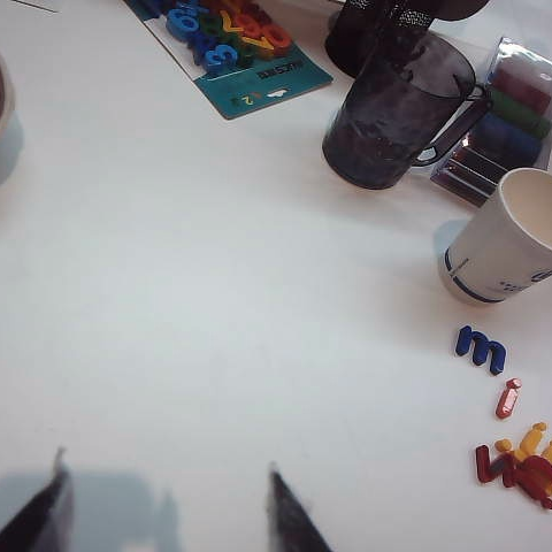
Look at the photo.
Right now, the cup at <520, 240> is 308 mm from the gripper tips.
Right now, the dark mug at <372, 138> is 355 mm from the gripper tips.
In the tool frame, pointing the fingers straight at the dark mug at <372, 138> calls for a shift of 120 mm to the right and 38 mm down.
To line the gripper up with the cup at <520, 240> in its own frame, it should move 193 mm to the right and 71 mm down.
